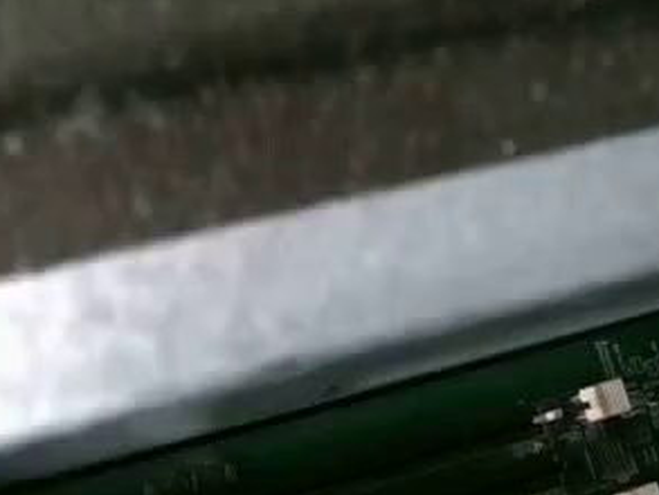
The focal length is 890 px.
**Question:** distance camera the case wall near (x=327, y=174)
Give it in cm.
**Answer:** 3.1 cm

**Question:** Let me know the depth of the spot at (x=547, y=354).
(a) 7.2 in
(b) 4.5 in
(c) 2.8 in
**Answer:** (a)

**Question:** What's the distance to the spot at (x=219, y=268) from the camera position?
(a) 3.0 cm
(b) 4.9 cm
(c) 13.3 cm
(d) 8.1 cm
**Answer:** (a)

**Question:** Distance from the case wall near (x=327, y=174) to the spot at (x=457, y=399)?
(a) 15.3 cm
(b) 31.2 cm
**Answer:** (a)

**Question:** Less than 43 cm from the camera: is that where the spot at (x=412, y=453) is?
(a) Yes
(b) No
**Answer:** (a)

